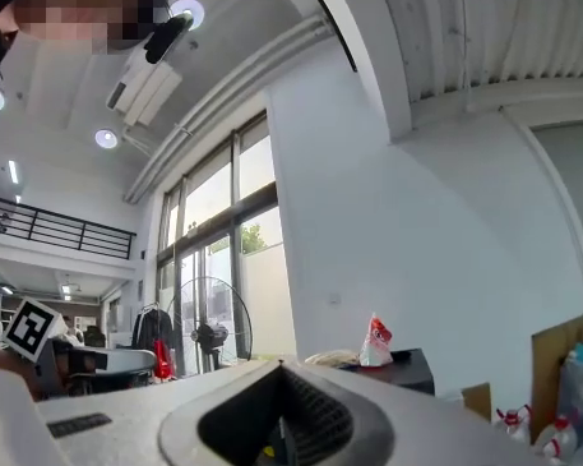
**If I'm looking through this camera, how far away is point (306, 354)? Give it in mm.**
1335mm

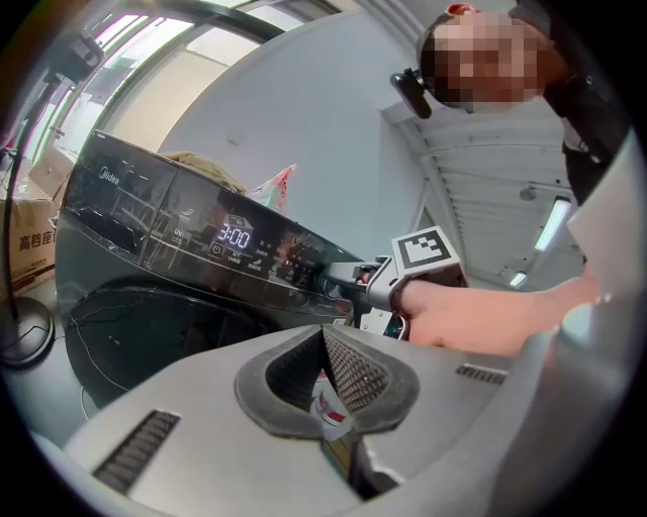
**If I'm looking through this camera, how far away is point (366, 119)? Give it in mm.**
1070mm

